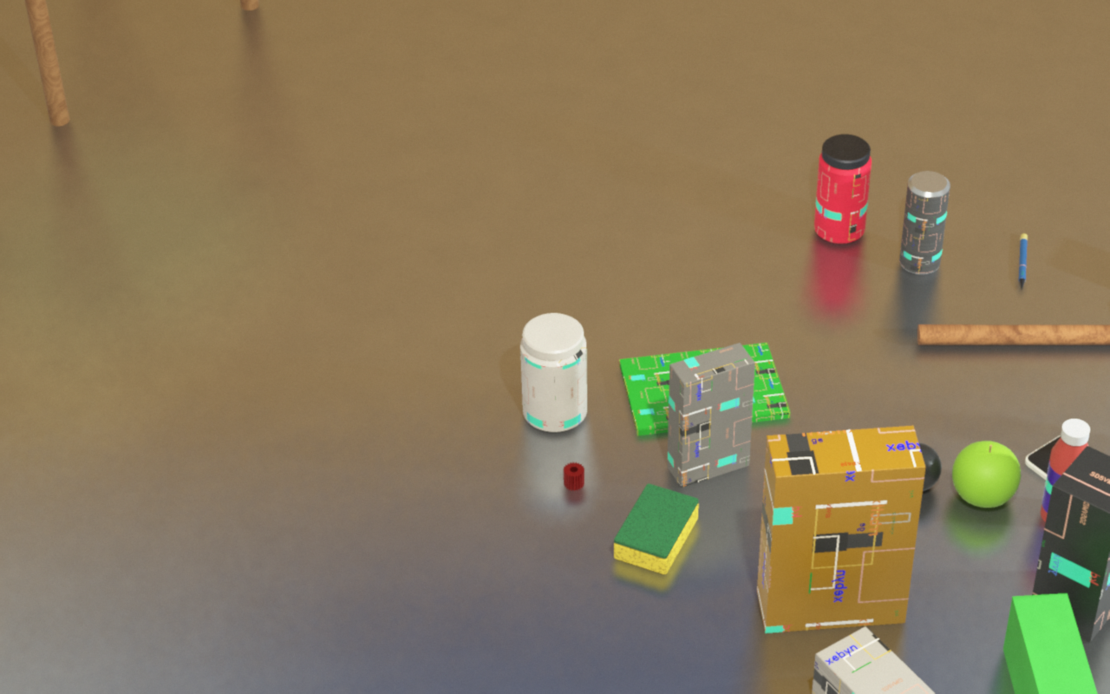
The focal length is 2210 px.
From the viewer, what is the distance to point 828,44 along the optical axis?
3.262m

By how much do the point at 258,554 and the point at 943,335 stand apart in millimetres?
887

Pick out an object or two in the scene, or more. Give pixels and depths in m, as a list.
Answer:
- gear [573,476]: 2.564 m
- can [924,222]: 2.800 m

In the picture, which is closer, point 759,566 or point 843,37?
point 759,566

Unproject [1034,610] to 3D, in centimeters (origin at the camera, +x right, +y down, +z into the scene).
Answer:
(50.3, 27.6, 231.6)

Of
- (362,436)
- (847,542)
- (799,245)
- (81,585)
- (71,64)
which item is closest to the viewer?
(847,542)

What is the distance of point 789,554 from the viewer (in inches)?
91.69

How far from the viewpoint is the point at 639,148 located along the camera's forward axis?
121.17 inches

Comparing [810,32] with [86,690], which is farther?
[810,32]

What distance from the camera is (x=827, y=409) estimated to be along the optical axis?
2675mm

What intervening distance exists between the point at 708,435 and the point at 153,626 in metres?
0.662

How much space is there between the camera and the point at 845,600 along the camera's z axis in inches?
93.88

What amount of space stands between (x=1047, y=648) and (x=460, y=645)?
2.047 feet

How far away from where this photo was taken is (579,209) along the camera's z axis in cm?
297.7

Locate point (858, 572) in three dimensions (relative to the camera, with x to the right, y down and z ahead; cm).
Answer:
(32.4, 24.0, 235.6)

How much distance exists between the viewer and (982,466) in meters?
2.502

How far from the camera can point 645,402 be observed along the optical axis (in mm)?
2676

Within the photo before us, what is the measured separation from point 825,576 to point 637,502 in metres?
0.262
